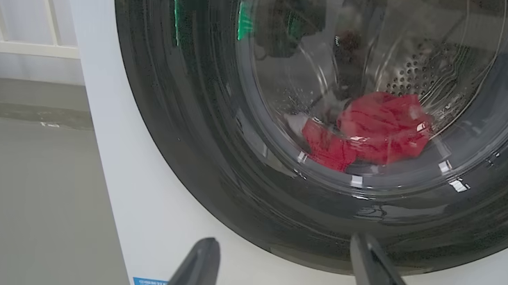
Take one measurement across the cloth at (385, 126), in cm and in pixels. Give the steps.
Real size ≈ 14.8 cm
Edges: (309, 145), (429, 116)
Size in the image = √((429 − 309)² + (145 − 116)²) = 123 px
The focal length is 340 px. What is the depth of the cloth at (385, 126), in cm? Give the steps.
Depth = focal length × real size ÷ size in the image = 340 × 14.8 ÷ 123 = 40.9 cm
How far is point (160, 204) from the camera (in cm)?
39.5
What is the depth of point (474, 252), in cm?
37.2
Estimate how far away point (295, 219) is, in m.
0.37
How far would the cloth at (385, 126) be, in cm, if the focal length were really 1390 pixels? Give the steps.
Depth = focal length × real size ÷ size in the image = 1390 × 14.8 ÷ 123 = 167.3 cm
